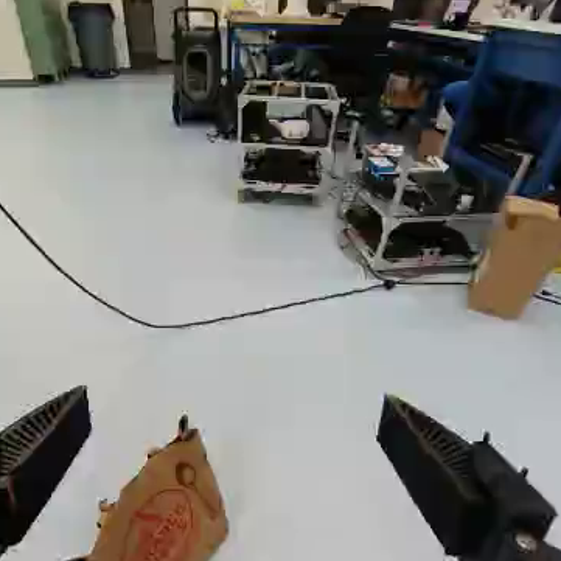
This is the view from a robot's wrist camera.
left or right: which way does the brown grocery bag at 165,526 go to reach the cardboard box at 527,238?
=> right
Is the cardboard box at 527,238 down or up from the brown grocery bag at 165,526, going by the image?
=> up
is a 12 cm opening between the fingers too small for the cardboard box at 527,238? True or false?
=> true
would the brown grocery bag at 165,526 travel farther from the camera or closer to it on its way to the cardboard box at 527,238?
=> farther
